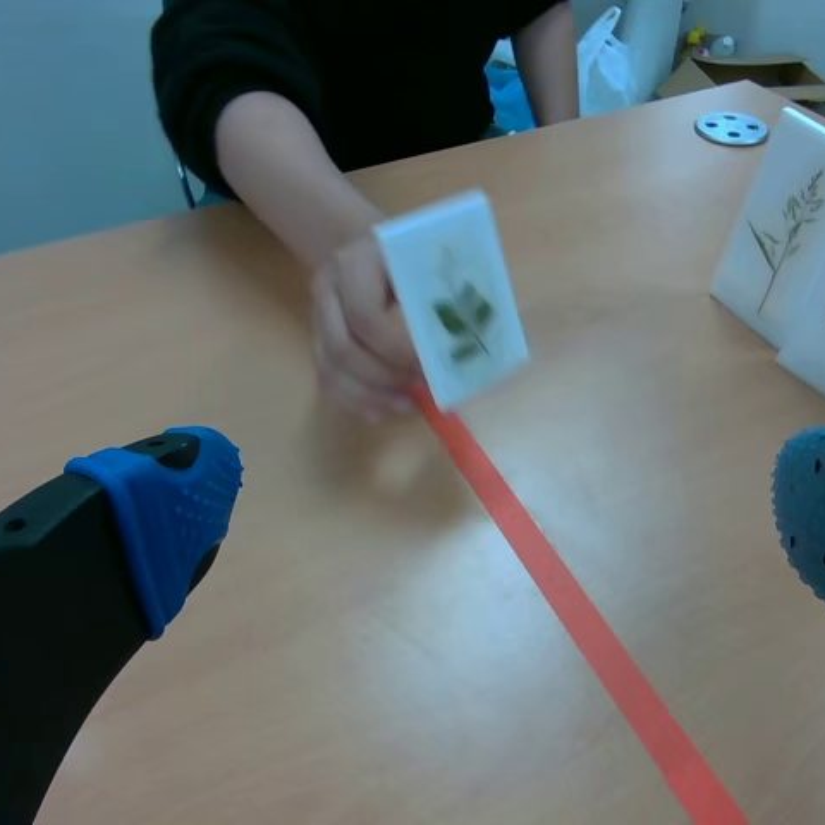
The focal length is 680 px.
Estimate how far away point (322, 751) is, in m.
0.301
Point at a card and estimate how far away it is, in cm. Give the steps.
Position in the image: (442, 250)
Opposite edges: (429, 207), (488, 387)
Size in pixels = √((488 − 429)² + (387 − 207)²) = 189 px
Physical size ≈ 9.5 cm
Distance = focal length × physical size ÷ size in pixels = 680 × 9.5 ÷ 189 = 34.2 cm
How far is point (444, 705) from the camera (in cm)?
31.5
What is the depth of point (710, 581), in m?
0.359
